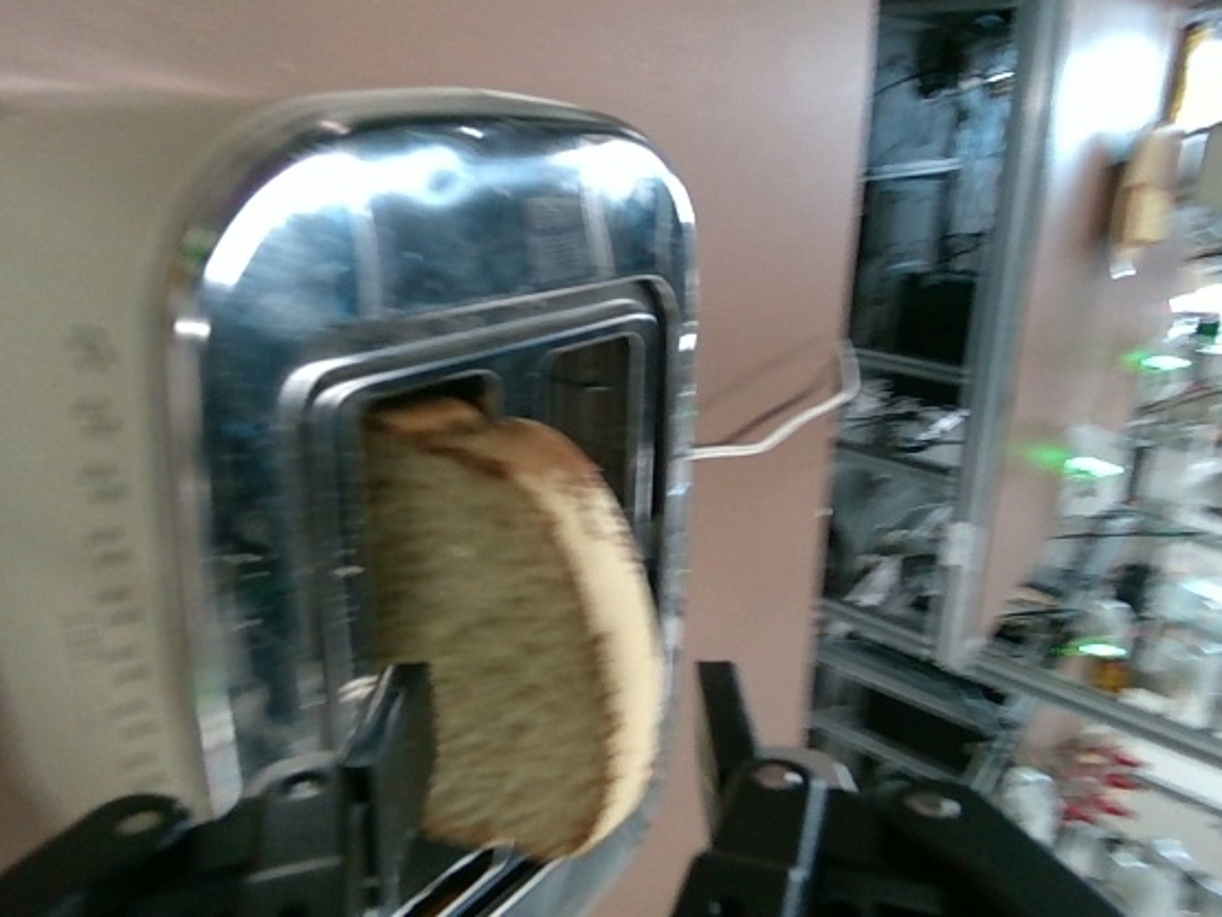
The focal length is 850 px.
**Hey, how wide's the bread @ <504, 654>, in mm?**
about 60mm

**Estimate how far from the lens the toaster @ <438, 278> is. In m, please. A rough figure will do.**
about 0.17m

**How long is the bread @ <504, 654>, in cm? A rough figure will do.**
about 10cm

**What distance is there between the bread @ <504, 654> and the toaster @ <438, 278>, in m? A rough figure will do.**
about 0.08m

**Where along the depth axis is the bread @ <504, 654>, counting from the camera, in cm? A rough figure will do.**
about 17cm

